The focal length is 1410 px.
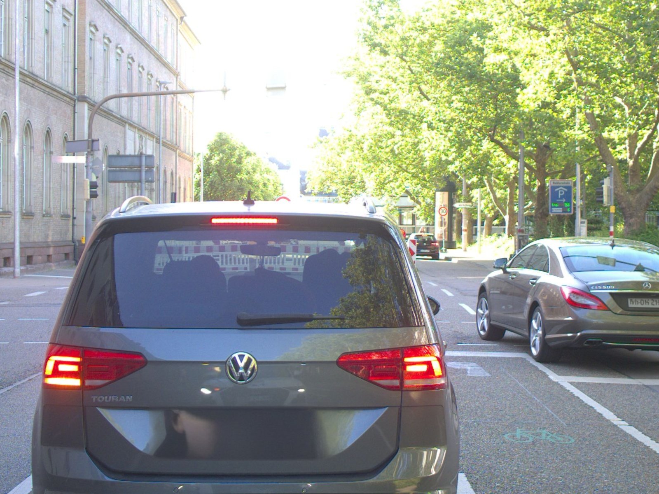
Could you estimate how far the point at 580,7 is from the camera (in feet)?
133

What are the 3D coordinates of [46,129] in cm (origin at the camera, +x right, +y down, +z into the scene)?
(-871, -360, 4336)

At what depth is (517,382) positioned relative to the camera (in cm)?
1409

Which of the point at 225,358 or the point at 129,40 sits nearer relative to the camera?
the point at 225,358

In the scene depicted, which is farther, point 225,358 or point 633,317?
point 633,317

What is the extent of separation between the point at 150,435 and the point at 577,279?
10.3m

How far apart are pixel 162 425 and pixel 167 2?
2614 inches

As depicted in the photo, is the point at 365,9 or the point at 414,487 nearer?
the point at 414,487

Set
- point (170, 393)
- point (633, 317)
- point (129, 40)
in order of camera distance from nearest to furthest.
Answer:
point (170, 393) < point (633, 317) < point (129, 40)

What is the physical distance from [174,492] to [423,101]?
62492 mm

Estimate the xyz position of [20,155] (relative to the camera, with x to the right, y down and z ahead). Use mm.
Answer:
(-8839, -2595, 40324)

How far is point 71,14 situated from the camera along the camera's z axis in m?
47.1

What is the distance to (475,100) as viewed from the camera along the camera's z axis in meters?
59.1

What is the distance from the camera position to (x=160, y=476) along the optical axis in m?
5.33

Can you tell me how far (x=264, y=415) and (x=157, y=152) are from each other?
204ft

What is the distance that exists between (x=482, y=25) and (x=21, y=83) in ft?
82.5

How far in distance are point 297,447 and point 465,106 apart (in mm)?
56103

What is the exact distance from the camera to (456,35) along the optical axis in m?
63.2

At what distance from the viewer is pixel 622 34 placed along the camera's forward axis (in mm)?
47441

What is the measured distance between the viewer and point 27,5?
133 ft

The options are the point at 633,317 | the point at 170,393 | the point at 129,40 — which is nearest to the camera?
the point at 170,393

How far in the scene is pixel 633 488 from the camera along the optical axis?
838cm

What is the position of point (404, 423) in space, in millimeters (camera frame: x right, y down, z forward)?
(285, 663, 5351)
